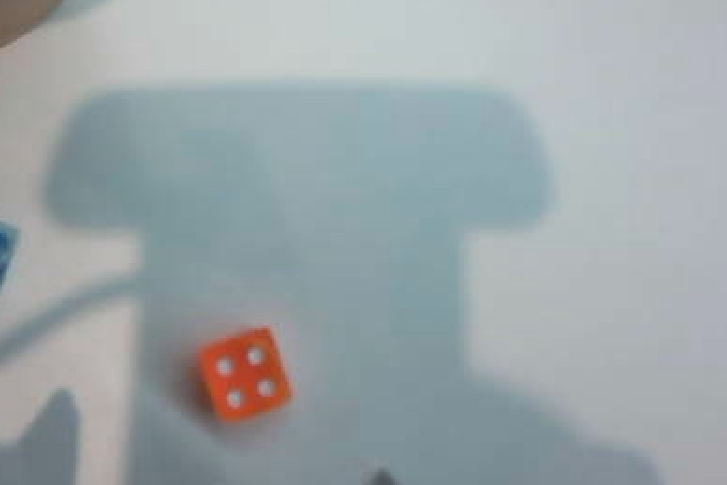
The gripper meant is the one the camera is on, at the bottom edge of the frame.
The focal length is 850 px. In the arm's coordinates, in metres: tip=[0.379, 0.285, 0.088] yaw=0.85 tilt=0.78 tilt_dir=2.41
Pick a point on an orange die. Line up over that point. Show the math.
Orange die: pixel (245, 375)
Going straight down, the gripper lands at: (198, 430)
Error right in the picture ≈ 0.008 m
Error up in the picture ≈ 0.009 m
Picture right, in the arm's axes = (cos(yaw), sin(yaw)) = (cos(0.85), sin(0.85)) = (0.660, 0.751)
Picture up, in the arm's axes = (-sin(yaw), cos(yaw)) = (-0.751, 0.660)
Move = error right × picture right + error up × picture up = 0.008 × (0.660, 0.751) + 0.009 × (-0.751, 0.660) = (-0.001, 0.012) m
Goal = tip + move = (0.379, 0.285) + (-0.001, 0.012) = (0.378, 0.297) m
Distance to move = √((-0.001)² + 0.012²) = 0.012 m
Lined up to begin with (within 0.02 m)? 0.012 < 0.02, so yes
